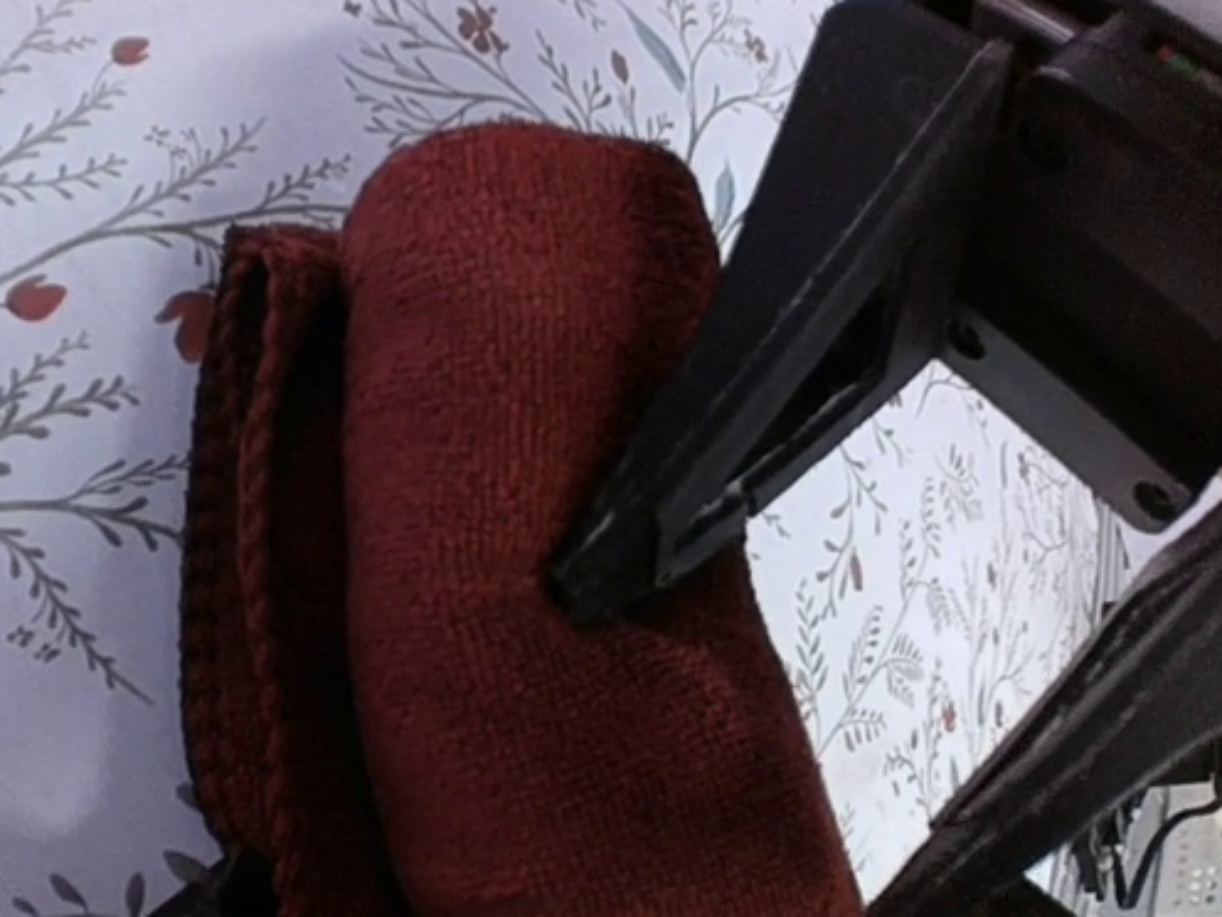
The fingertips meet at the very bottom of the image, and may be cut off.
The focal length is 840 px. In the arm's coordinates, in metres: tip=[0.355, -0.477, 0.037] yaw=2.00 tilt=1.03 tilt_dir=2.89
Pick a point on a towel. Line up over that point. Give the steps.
Towel: at (550, 844)
Spot straight below the gripper: (609, 912)
Error right in the image: about -0.018 m
Error up in the image: about 0.011 m
Image right, in the arm's axes = (cos(yaw), sin(yaw)) = (cos(2.00), sin(2.00)) = (-0.416, 0.909)
Image up, in the arm's axes = (-sin(yaw), cos(yaw)) = (-0.909, -0.416)
Move = error right * image right + error up * image up = -0.018 * (-0.416, 0.909) + 0.011 * (-0.909, -0.416) = (-0.003, -0.021) m
Goal = tip + move = (0.355, -0.477) + (-0.003, -0.021) = (0.352, -0.498) m
Length of the move = sqrt((-0.003)^2 + (-0.021)^2) = 0.021 m
Lined up before the move (within 0.02 m)? 0.021 >= 0.02, so no
